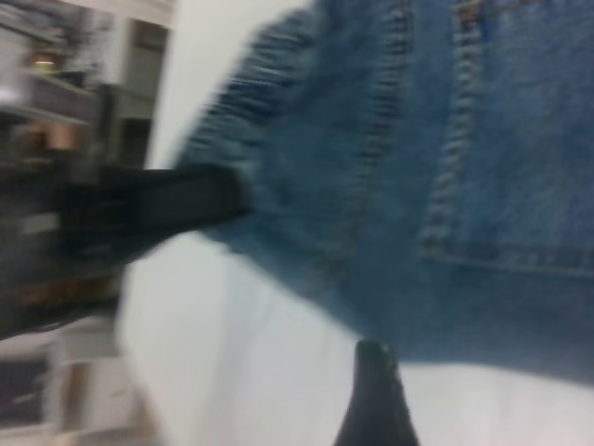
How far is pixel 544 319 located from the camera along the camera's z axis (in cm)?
23.2

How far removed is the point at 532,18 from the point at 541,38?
0.44 inches

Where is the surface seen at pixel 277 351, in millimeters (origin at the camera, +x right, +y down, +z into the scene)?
(-11, 93, 427)

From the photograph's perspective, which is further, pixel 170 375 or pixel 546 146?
pixel 170 375

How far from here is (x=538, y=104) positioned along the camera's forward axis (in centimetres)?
24.1

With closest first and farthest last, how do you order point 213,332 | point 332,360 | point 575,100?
point 575,100 < point 332,360 < point 213,332

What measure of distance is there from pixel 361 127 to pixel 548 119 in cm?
12.2

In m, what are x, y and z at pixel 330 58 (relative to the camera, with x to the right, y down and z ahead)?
(0.025, -0.110, 0.367)

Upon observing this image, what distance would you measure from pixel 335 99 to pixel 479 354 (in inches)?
7.09

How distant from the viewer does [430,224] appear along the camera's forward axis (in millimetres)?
287

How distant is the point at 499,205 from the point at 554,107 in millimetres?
46

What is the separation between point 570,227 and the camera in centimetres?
22.5

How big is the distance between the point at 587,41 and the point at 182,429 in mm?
519

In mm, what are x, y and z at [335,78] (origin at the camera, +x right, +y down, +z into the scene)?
(28, -96, 362)

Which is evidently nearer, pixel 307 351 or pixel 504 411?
pixel 504 411

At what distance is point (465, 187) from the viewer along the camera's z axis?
0.271m

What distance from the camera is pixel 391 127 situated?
1.048 ft

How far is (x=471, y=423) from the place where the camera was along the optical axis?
0.269 m

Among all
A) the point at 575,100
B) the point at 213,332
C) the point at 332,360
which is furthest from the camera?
the point at 213,332

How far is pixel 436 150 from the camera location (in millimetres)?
289

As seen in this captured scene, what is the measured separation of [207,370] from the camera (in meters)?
0.540

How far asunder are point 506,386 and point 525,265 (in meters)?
0.056

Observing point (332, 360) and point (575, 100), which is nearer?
point (575, 100)
